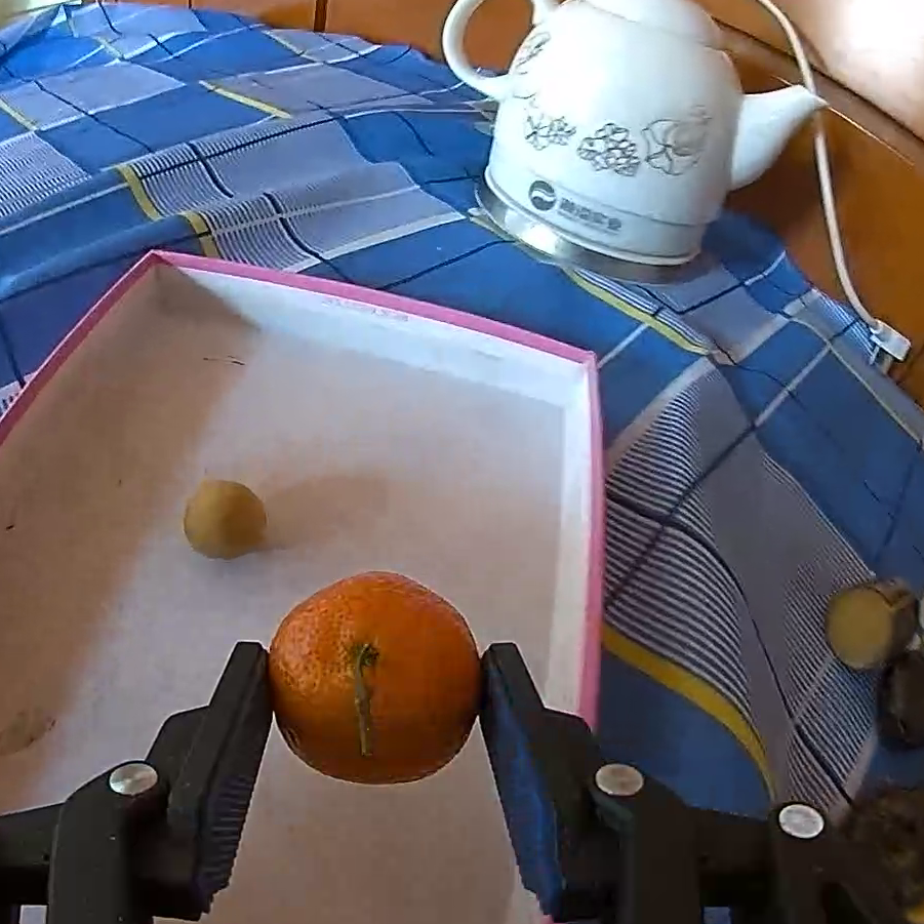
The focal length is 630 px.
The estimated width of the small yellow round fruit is 0.025m.
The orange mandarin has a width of 0.038m.
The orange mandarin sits 0.102m from the camera.
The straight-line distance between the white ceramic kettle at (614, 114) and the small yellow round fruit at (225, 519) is 0.277m.
